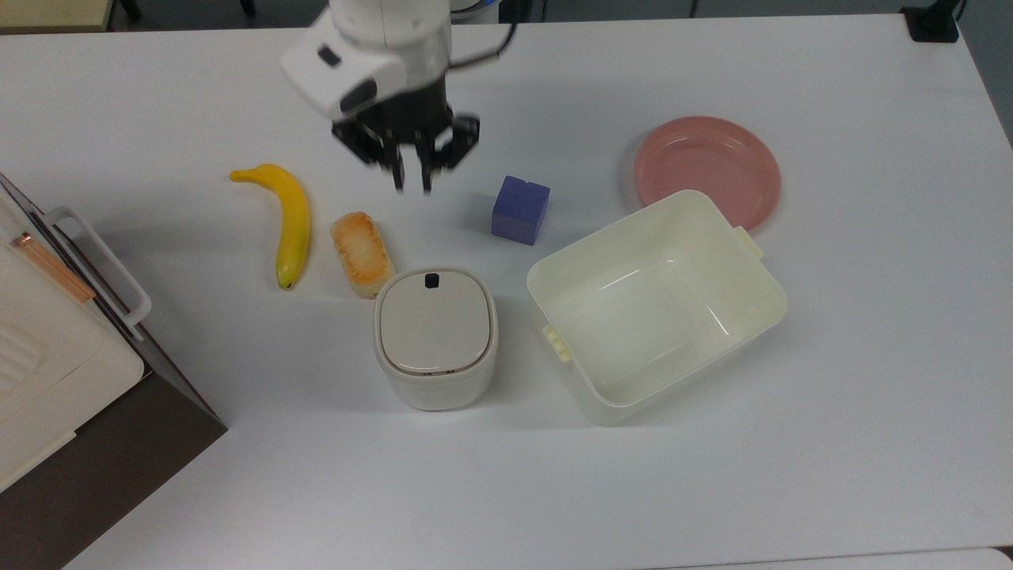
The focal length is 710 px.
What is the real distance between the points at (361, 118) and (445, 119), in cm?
7.4
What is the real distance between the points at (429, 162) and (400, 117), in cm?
9.5
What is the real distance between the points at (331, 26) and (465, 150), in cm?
17.3
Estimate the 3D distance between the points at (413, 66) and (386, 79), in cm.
2.2
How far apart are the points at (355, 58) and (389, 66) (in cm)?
2.5
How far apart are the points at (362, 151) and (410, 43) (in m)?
0.17
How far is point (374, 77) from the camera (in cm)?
51.4
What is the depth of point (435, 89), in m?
0.57
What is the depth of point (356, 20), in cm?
49.0
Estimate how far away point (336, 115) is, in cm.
51.8
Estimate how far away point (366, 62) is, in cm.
50.6
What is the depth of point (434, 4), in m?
0.49
